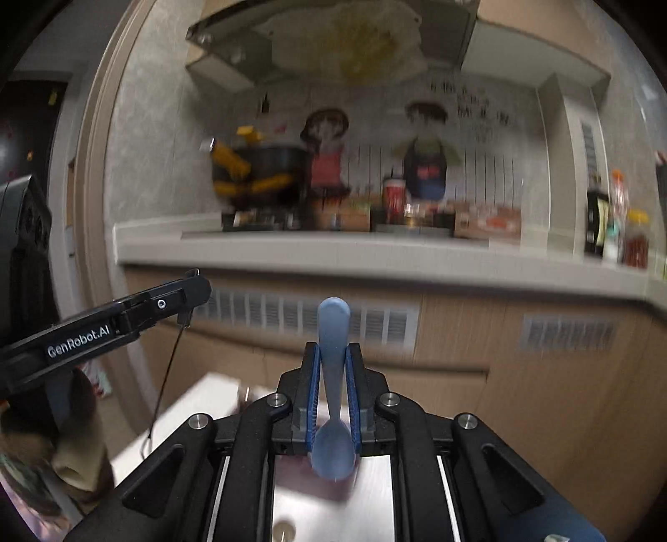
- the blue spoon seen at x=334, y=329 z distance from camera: 4 inches
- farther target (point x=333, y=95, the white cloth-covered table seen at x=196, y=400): point x=333, y=95
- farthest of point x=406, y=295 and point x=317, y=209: point x=317, y=209
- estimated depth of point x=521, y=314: 13 inches
